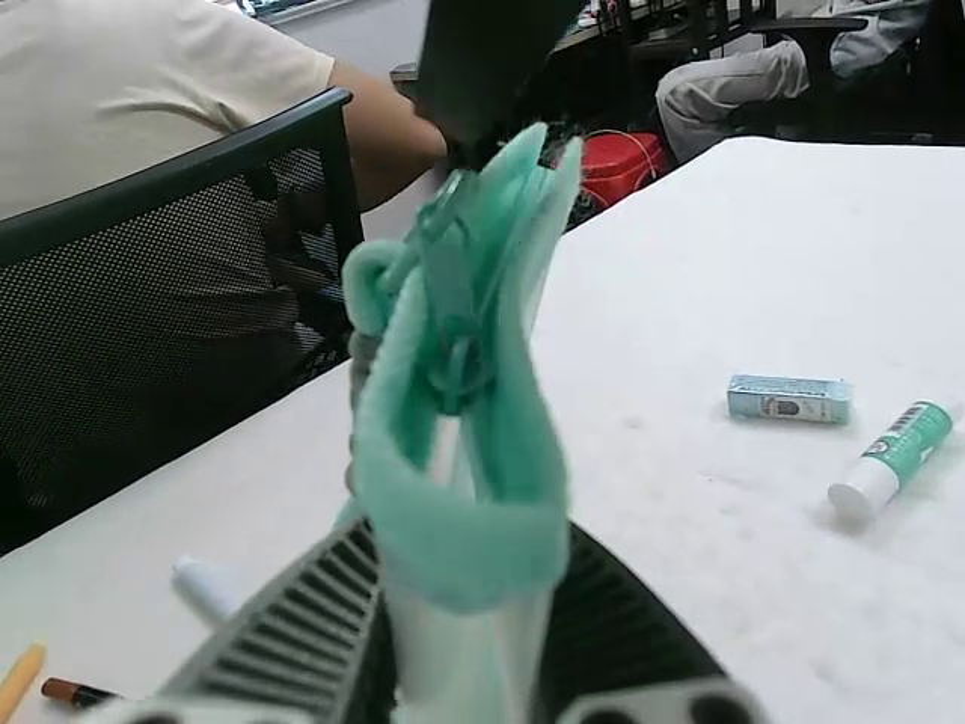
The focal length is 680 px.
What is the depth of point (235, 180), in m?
0.603
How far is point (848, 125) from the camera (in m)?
1.797
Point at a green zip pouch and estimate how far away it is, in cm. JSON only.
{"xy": [468, 453], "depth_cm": 10.7}
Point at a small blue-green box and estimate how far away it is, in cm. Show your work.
Position in the image: (787, 395)
Endpoints: (787, 419), (789, 377)
Size in pixels = sqrt((789 - 787)^2 + (419 - 377)^2) = 42 px
Real size ≈ 2.1 cm
Depth = focal length * real size / size in pixels = 680 * 2.1 / 42 = 34.0 cm
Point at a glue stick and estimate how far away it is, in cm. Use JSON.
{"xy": [891, 462], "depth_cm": 29.1}
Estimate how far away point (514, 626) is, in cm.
10.4
